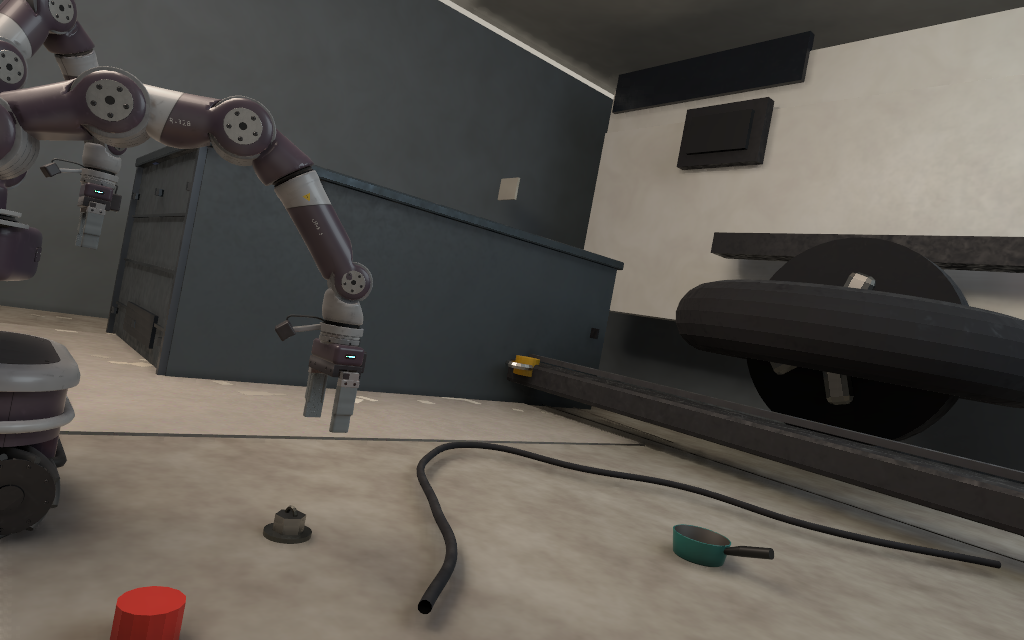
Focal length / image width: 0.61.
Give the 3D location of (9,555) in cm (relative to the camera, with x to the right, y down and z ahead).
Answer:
(-67.4, 31.6, 84.9)

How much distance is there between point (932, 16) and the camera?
13.711 feet

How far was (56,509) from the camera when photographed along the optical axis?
1.019 metres

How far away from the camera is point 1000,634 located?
1.257 metres

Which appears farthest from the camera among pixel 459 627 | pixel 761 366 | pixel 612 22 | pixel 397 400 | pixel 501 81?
pixel 501 81

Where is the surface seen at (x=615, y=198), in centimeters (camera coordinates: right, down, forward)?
(82.7, -97.1, 506.1)

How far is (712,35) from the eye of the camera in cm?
495.8

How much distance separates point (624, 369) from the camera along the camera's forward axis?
19.391 feet

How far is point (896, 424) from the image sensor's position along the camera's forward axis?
2.587 meters

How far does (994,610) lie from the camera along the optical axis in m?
1.402

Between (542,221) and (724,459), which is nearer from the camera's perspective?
(724,459)

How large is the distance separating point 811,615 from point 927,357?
1301mm

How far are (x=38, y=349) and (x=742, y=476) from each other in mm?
2289

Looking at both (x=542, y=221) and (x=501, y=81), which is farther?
(x=542, y=221)

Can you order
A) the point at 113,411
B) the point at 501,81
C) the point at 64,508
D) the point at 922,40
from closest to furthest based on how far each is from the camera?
the point at 64,508
the point at 113,411
the point at 922,40
the point at 501,81

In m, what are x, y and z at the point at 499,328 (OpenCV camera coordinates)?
(-0.064, 0.044, 3.248)

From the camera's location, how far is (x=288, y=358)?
2562 mm

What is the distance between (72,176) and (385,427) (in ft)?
9.283

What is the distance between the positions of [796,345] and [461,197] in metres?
3.555

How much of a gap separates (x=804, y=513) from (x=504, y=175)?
4.152m

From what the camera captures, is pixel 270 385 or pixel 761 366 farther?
pixel 761 366

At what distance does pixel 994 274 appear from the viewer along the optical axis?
3114 mm

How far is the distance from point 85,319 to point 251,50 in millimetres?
1978
